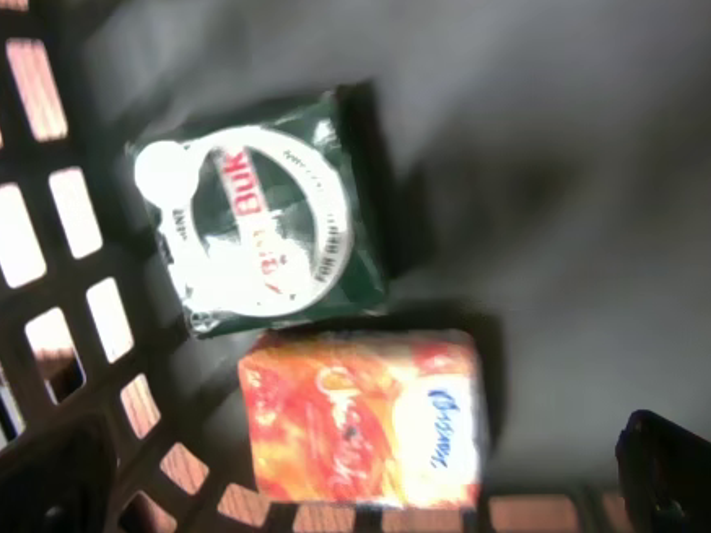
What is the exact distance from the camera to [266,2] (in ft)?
0.499

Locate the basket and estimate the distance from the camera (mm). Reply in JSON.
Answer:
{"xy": [649, 158], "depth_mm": 151}

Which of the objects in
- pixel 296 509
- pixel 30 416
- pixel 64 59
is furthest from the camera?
pixel 296 509

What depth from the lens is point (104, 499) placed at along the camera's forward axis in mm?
94

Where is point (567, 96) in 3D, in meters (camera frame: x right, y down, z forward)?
(0.060, -0.049, 0.149)

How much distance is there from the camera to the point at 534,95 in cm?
15.0

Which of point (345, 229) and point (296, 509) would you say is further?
point (296, 509)

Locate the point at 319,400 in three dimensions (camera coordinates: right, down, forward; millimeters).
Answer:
(-11, 42, 167)

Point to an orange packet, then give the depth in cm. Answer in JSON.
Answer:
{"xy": [365, 416], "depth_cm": 16.5}

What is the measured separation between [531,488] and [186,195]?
6.04 inches

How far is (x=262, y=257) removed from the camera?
15.6 centimetres

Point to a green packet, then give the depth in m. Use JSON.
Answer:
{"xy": [270, 210], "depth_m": 0.151}

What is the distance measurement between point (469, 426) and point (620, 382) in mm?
54

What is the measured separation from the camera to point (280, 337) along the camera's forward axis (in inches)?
6.94

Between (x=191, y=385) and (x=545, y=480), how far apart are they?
0.131m

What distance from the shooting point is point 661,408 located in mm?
173

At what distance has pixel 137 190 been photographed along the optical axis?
0.571 feet

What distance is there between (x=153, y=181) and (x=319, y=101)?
5.5cm

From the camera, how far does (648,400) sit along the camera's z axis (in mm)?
173

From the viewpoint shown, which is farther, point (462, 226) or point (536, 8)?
point (462, 226)
